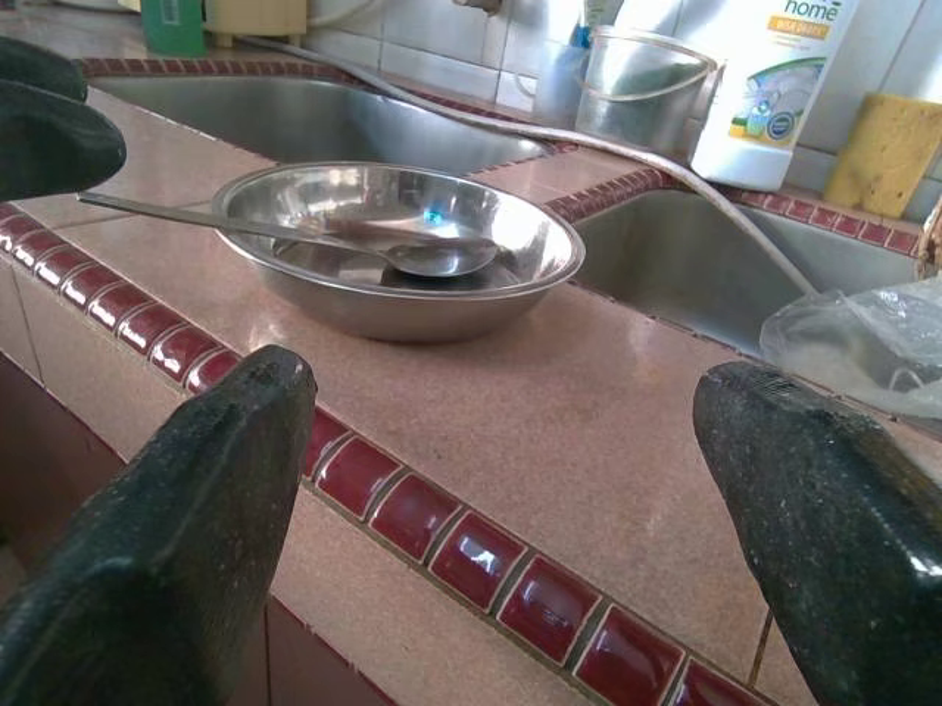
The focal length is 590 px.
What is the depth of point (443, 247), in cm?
26.9
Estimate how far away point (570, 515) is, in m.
0.15
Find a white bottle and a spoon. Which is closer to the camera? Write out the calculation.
White bottle: pixel (789, 37), depth ≈ 44.8 cm
Spoon: pixel (430, 256), depth ≈ 26.2 cm
Depths: 26.2 < 44.8
Closer: spoon
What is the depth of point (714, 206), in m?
0.51
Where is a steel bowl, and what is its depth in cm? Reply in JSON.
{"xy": [348, 290], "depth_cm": 17.4}
